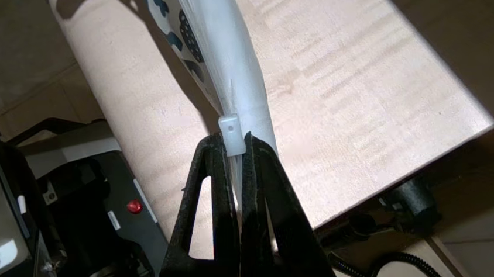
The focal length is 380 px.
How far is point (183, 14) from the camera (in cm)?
13.4
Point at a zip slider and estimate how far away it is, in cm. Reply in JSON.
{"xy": [231, 134], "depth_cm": 12.0}
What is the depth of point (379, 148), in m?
0.227
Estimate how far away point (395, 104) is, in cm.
23.3
